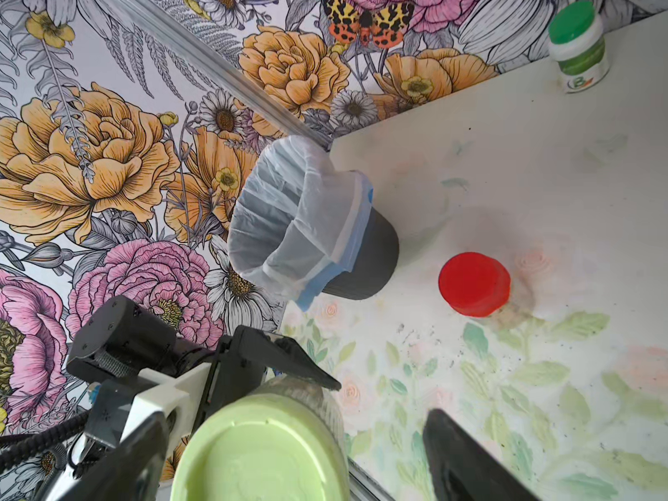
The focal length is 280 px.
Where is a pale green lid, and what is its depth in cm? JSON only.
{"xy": [261, 451], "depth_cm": 13.5}
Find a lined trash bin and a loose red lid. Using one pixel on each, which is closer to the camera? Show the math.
Lined trash bin: pixel (305, 225), depth ≈ 37.5 cm
Loose red lid: pixel (474, 284), depth ≈ 32.2 cm
Depths: 32.2 < 37.5
Answer: loose red lid
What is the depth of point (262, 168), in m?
0.541
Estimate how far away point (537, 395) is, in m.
0.351
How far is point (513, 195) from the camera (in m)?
0.433
